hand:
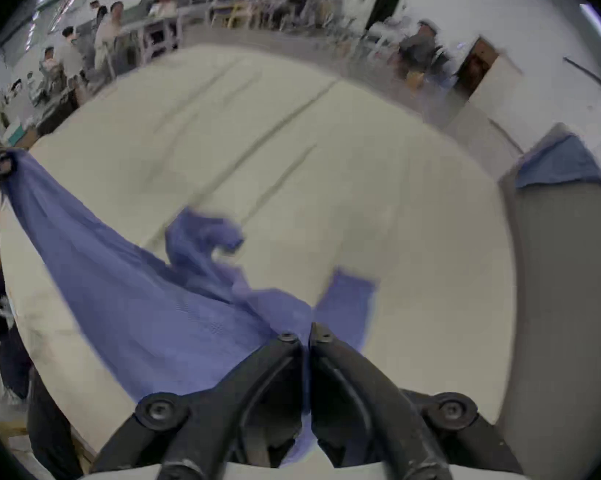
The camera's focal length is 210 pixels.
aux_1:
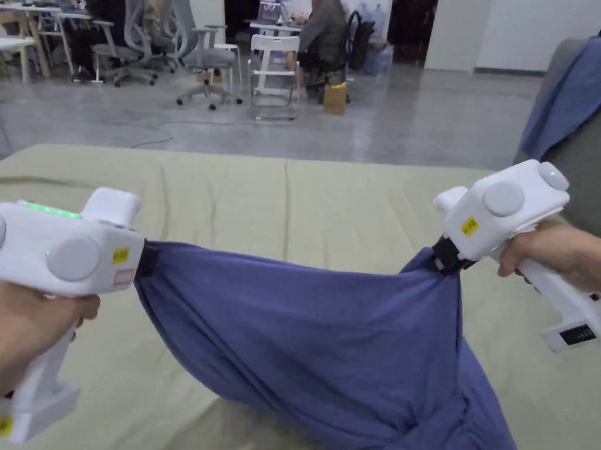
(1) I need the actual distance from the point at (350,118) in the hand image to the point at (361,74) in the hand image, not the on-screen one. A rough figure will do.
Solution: Approx. 2672 millimetres
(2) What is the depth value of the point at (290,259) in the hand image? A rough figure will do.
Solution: Approx. 369 millimetres
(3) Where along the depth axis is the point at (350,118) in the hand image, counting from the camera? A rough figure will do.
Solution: Approx. 607 millimetres
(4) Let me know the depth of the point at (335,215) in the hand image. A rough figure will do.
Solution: Approx. 426 millimetres
